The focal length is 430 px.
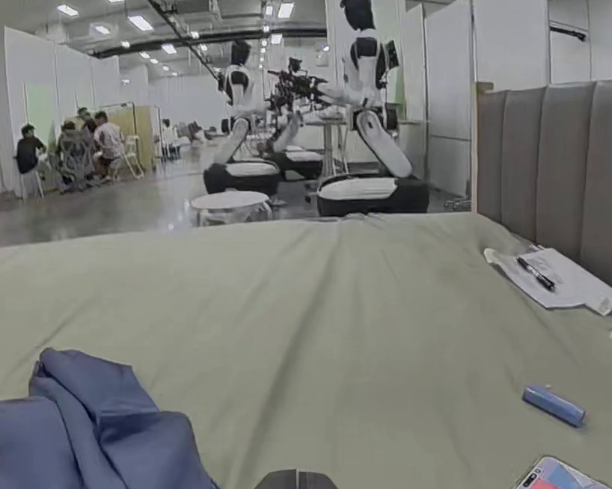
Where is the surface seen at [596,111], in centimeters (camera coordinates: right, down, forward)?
(50.9, -24.9, 62.3)

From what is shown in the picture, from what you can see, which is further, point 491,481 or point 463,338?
point 463,338

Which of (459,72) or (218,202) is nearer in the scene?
(218,202)

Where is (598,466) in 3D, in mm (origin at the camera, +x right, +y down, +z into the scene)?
(249, 176, 268)

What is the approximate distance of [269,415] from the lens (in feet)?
1.200

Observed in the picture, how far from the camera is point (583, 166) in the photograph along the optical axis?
0.674 metres

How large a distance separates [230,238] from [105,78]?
771.9 centimetres

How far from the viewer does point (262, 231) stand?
1.039 metres

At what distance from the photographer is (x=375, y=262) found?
769 mm

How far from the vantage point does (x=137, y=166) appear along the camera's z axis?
676.7 cm

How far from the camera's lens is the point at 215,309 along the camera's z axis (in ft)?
1.963

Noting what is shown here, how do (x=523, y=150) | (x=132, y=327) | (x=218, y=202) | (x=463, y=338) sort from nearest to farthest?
(x=463, y=338) → (x=132, y=327) → (x=523, y=150) → (x=218, y=202)

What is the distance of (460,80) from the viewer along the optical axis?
3.400 metres

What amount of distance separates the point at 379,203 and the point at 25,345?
7.466ft

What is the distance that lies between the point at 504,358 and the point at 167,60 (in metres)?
8.017

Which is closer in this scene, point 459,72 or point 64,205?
point 459,72

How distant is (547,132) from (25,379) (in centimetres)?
99.1

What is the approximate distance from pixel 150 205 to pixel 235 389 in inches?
184.49

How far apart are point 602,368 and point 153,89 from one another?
26.075ft

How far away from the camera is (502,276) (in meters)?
0.670

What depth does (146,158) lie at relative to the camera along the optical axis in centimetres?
684.9

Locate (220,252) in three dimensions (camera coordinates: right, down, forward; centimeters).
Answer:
(-18.0, 1.5, 88.4)

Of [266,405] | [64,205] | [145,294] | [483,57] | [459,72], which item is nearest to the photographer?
[266,405]
